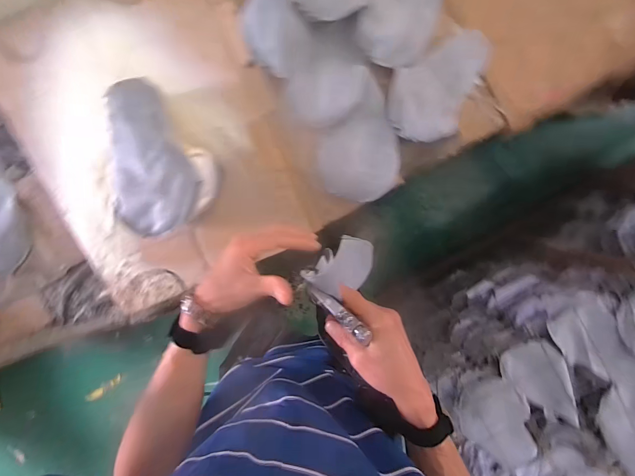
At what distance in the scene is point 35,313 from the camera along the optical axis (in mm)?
742

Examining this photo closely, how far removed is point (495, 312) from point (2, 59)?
50.57 inches

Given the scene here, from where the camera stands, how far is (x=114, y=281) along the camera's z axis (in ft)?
2.344

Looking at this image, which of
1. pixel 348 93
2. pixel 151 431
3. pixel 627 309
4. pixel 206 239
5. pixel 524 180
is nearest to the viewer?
pixel 151 431

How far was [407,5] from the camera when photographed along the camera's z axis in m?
0.612

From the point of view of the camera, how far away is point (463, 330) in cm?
87.9

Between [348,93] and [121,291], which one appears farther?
[121,291]

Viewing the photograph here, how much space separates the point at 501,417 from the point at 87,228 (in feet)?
3.439

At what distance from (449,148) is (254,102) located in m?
0.424

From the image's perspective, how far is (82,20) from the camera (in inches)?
22.50

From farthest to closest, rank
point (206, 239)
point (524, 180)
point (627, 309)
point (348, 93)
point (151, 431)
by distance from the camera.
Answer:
point (524, 180) → point (627, 309) → point (206, 239) → point (348, 93) → point (151, 431)

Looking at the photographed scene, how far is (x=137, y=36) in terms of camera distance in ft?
1.897

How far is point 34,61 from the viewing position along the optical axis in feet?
1.990

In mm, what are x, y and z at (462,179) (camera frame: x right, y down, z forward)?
(629, -255, 1360)

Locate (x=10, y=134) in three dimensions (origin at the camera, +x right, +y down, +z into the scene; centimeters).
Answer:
(-63.4, -21.3, 64.7)

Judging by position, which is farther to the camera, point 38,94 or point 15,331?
point 15,331

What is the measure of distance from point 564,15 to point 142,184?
90.6 centimetres

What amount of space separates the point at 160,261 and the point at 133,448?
41.5 centimetres

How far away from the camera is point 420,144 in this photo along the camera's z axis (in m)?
0.658

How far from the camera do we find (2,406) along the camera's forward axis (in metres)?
1.715

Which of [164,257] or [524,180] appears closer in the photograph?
[164,257]

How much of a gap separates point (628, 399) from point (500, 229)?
69.0 cm

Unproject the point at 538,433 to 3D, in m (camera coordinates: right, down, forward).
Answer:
(0.565, 0.501, 0.801)
